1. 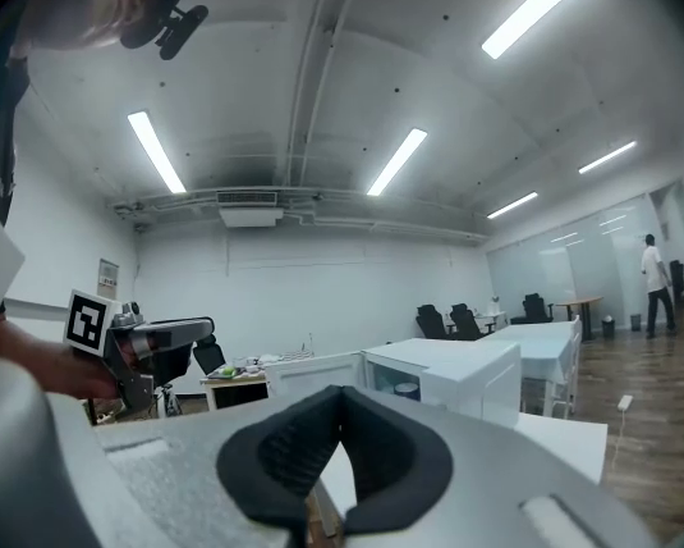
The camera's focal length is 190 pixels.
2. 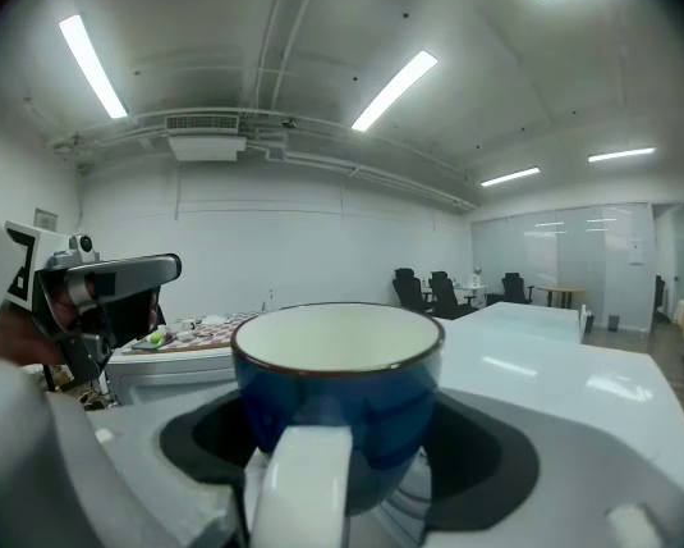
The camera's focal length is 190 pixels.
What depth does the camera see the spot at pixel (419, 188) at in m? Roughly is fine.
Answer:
3.7 meters
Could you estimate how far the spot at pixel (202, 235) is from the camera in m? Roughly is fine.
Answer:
2.5 meters
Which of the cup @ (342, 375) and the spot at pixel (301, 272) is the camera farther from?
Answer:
the spot at pixel (301, 272)
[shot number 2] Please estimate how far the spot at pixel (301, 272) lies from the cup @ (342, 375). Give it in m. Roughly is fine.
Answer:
3.1 meters
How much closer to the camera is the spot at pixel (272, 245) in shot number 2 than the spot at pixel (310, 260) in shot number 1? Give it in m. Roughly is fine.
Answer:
0.7 meters
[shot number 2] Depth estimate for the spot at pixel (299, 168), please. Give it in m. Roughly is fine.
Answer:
3.1 meters
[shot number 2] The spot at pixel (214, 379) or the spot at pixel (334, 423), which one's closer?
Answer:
the spot at pixel (334, 423)
